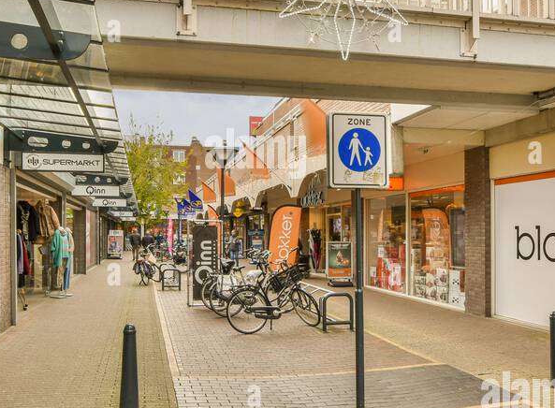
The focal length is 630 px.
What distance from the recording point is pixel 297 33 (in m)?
7.76

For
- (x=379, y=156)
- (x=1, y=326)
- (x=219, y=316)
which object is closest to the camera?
(x=379, y=156)

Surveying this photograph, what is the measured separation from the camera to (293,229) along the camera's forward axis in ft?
47.4

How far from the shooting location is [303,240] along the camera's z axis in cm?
2477

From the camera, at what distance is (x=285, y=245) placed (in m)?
14.3

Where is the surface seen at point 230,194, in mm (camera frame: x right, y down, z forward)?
(-3038, -639, 40287)

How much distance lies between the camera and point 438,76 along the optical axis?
9.34 m

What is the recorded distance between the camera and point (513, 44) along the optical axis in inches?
342

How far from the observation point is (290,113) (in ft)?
86.9

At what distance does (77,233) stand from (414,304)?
51.7ft

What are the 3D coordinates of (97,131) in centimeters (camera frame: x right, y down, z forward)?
(-325, -131, 1125)

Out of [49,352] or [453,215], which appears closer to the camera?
[49,352]

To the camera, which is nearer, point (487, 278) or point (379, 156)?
point (379, 156)

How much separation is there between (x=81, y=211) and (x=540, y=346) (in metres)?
21.8

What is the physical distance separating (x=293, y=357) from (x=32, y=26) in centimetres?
578

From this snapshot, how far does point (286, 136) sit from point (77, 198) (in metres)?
9.17

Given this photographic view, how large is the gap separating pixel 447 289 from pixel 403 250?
2654mm

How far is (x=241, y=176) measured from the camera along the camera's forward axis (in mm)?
37369

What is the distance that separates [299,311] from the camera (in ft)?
41.4

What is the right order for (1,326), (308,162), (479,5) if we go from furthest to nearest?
1. (308,162)
2. (1,326)
3. (479,5)

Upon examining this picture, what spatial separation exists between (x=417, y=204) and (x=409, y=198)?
477 millimetres

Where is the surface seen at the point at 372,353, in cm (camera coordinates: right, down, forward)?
(140, 220, 940)

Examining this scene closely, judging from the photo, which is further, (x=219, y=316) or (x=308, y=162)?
(x=308, y=162)
